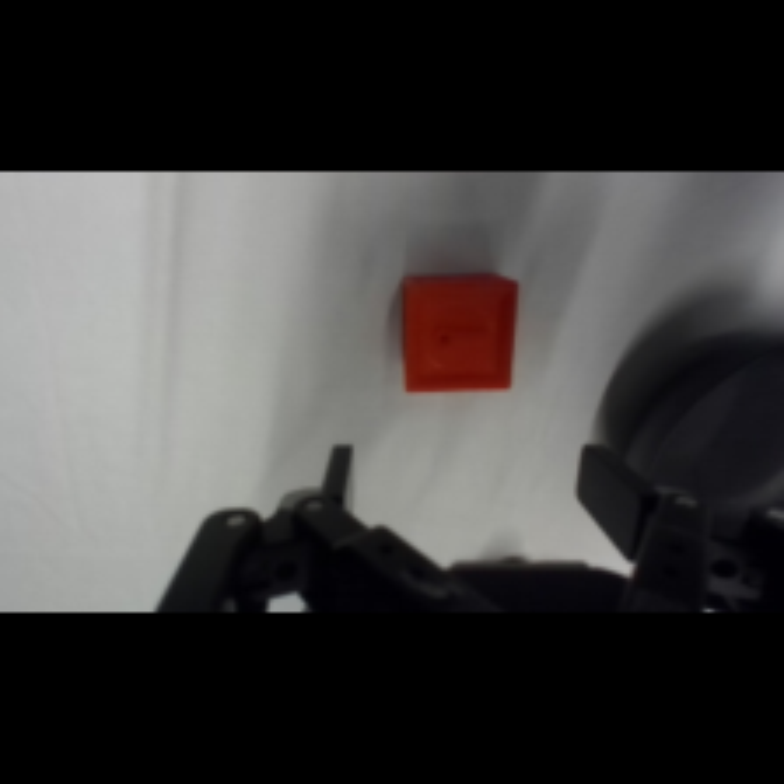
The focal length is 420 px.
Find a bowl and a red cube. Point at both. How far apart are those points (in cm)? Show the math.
Bowl: pixel (691, 411), depth ≈ 26.9 cm
Red cube: pixel (460, 330), depth ≈ 21.3 cm
Gap across the image ≈ 16.1 cm
Depth gap = 26.9 - 21.3 = 5.6 cm
Total distance = √(gap across the image² + depth gap²) = √(16.1² + 5.6²) = 17.0 cm
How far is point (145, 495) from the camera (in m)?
0.306
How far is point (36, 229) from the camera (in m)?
0.248
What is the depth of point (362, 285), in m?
0.253
